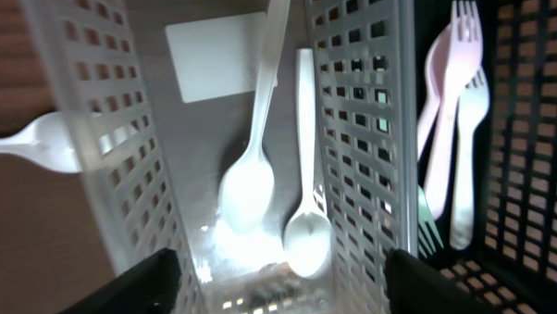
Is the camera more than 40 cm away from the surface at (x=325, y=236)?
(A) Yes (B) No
B
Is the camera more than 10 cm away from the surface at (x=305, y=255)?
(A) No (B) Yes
B
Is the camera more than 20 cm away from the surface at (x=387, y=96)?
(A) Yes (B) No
B
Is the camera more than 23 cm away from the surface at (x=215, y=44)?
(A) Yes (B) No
B
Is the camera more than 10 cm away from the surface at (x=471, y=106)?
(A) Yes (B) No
A
